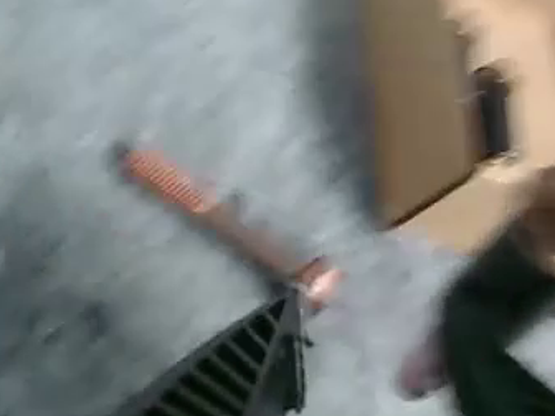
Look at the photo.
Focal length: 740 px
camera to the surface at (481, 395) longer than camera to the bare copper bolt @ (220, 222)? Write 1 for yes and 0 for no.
0

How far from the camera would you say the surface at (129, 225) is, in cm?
Roughly 21.3 cm from the viewpoint.

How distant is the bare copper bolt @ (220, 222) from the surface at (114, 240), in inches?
The distance is about 1.2 in.

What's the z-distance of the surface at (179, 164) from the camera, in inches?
I'd say 9.0 in.

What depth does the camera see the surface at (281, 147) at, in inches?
Roughly 9.9 in.

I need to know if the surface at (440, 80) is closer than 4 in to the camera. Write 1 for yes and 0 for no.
0

